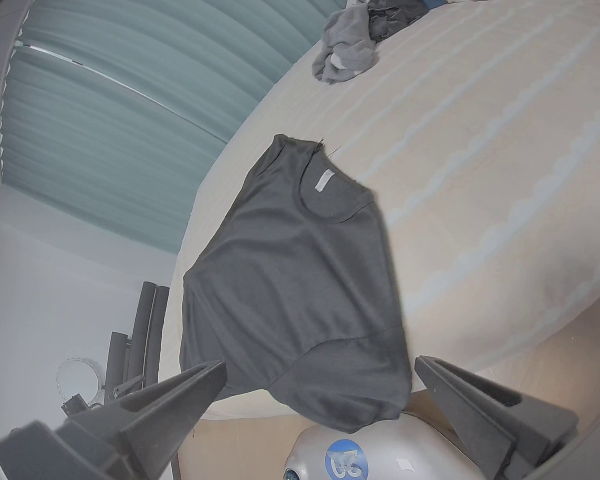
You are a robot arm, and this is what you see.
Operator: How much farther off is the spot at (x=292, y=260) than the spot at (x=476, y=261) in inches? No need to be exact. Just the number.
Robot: 6
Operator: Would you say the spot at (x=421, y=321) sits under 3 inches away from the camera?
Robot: Nope
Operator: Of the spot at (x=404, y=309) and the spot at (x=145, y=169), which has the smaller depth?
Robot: spot at (x=404, y=309)
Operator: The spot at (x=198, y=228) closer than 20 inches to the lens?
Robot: Nope
